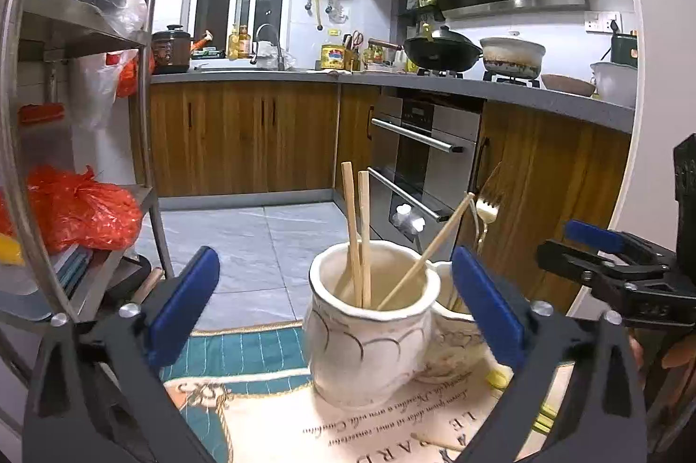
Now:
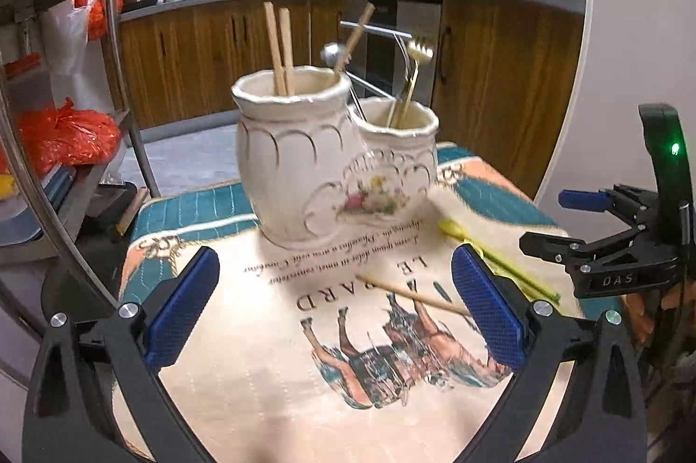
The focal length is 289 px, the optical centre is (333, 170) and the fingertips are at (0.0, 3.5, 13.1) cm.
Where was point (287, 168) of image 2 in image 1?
[370, 367]
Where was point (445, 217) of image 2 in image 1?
[491, 368]
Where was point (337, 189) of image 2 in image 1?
[410, 374]
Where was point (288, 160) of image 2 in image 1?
[372, 361]
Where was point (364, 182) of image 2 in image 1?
[432, 361]
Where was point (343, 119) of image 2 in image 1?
[427, 316]
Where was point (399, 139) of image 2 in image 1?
[471, 323]
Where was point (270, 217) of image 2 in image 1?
[334, 388]
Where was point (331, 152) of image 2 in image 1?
[413, 350]
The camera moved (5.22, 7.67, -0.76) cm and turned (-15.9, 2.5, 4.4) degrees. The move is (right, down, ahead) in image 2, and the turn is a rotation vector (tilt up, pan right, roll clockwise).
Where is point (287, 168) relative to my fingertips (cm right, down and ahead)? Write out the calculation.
In image 1: (370, 367)
Lens distortion: too large to triangulate
Depth by eye ≈ 18.4 cm
Right of the camera = (x - centre x) * depth / focal length = (287 - 333) * 18.4 / 289 = -2.9 cm
Down from the camera = (y - centre y) * depth / focal length = (168 - 170) * 18.4 / 289 = -0.1 cm
Offset = (right, down, depth) - fingertips = (-2.9, -0.1, 18.4) - (0.0, 3.5, 13.1) = (-2.9, -3.6, 5.3) cm
Between the fingers? no
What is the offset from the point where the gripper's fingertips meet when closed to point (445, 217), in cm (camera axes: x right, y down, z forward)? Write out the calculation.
In image 1: (491, 368)
Lens distortion: too large to triangulate
Depth by eye ≈ 27.2 cm
Right of the camera ≈ 11.3 cm
Down from the camera ≈ 4.7 cm
Offset = (right, down, depth) - fingertips = (11.3, 4.7, 27.2) - (0.0, 3.5, 13.1) = (11.3, 1.2, 14.1) cm
Between the fingers? no
